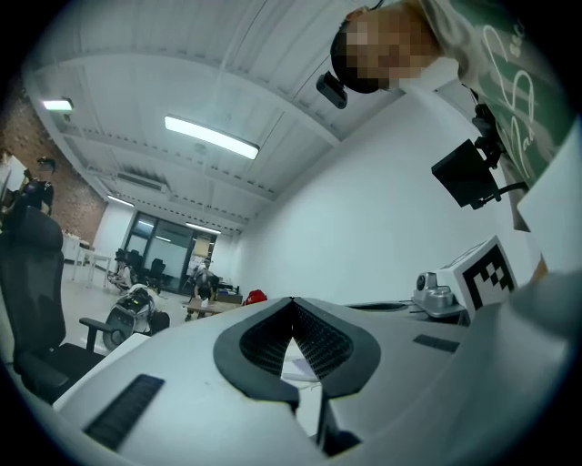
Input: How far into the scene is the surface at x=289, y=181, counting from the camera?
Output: About 8.3 feet.
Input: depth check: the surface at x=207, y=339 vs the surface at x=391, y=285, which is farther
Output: The more distant is the surface at x=391, y=285.
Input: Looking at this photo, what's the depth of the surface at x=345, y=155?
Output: Roughly 4.6 feet from the viewpoint.
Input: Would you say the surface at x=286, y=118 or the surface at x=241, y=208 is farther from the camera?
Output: The more distant is the surface at x=241, y=208.
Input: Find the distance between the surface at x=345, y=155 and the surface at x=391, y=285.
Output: Estimated: 4.6 feet.
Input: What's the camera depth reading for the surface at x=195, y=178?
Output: I'd say 8.5 feet.
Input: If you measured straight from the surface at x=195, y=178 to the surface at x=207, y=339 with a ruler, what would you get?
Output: Approximately 11.5 feet.
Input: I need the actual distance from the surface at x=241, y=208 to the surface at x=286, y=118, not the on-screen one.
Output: approx 9.0 feet
